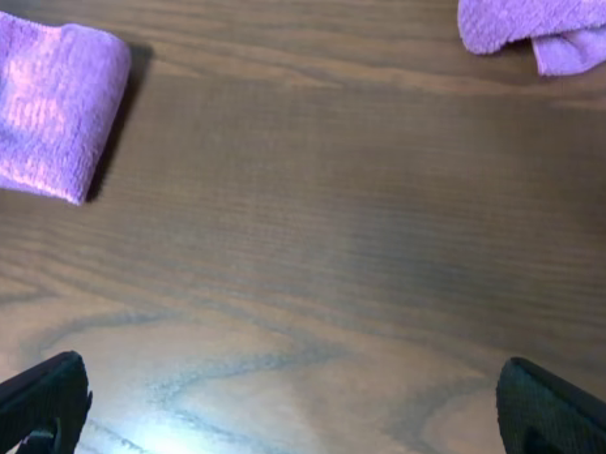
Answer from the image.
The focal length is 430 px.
[request] How far must you still advance to be level with the cloth at (580, 30), in millimetres?
[reply] 219
[request] For alignment with the cloth at (580, 30), how should the TCP move across and up or down in its own frame, in millimetres? Count right and down as positive.
[reply] 181, -78
